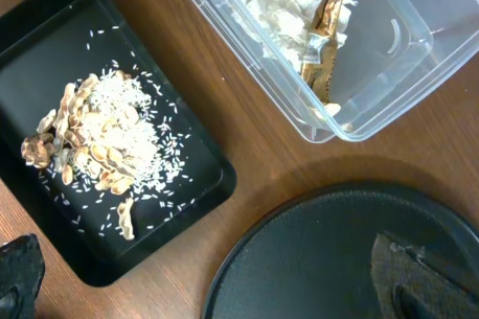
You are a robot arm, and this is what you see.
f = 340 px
Your fingertips get to the round tray at x=294, y=272 if you move the hand 10 centimetres right, 24 centimetres down and 20 centimetres forward.
Along where the gripper points, the separation between its tips and the shallow black rectangular tray at x=1, y=77 is 28 centimetres.
To center on the shallow black rectangular tray at x=1, y=77, the arm must translate left.
